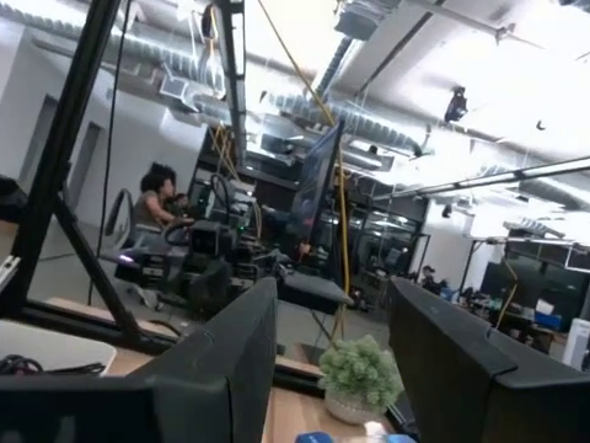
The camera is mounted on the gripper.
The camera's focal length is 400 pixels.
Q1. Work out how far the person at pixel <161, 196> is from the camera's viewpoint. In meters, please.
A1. Approximately 3.72 metres.

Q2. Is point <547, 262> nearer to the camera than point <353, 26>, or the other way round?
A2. Point <353, 26>.

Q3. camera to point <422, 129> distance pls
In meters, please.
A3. Approximately 4.46 metres.

